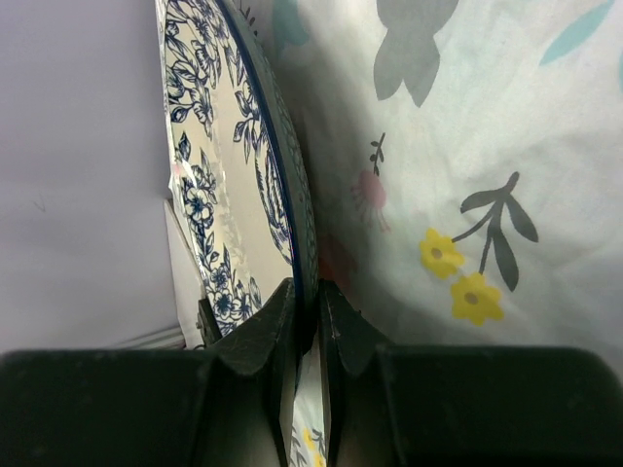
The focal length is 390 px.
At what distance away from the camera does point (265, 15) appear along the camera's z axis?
0.562 ft

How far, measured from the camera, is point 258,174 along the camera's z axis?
0.20m

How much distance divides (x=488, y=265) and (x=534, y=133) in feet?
0.11

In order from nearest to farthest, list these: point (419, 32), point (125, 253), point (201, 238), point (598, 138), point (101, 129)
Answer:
point (598, 138) < point (419, 32) < point (201, 238) < point (101, 129) < point (125, 253)

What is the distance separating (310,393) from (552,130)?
16.9 cm

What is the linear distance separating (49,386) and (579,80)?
92 mm

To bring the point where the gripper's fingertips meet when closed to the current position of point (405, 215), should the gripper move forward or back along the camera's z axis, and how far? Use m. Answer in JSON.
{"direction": "back", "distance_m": 0.031}

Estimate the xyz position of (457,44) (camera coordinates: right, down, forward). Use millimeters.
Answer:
(36, -45, 92)

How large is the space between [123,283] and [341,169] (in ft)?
1.88

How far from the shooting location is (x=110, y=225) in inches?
21.32

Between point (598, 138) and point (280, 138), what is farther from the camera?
point (280, 138)

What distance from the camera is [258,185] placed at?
0.20 meters

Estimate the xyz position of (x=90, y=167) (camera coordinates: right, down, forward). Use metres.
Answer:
(-0.276, -0.081, 0.482)

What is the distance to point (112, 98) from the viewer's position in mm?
448

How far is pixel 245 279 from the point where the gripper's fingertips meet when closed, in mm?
109

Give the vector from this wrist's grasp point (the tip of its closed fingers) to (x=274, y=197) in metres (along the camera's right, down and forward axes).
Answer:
(-0.016, -0.037, 0.032)

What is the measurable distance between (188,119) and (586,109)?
0.24 m

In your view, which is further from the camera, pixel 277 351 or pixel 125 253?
pixel 125 253

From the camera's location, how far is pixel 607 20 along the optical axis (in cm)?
6.5

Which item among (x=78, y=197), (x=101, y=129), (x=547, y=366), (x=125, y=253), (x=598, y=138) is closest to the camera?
(x=547, y=366)

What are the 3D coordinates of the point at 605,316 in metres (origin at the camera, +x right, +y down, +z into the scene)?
(0.058, 0.016, 0.073)

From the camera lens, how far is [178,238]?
509 mm

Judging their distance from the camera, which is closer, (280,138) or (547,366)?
(547,366)

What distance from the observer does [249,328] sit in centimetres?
9.3

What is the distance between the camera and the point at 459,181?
98mm

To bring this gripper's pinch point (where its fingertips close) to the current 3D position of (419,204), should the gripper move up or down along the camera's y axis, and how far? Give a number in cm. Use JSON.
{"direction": "up", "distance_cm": 2.9}
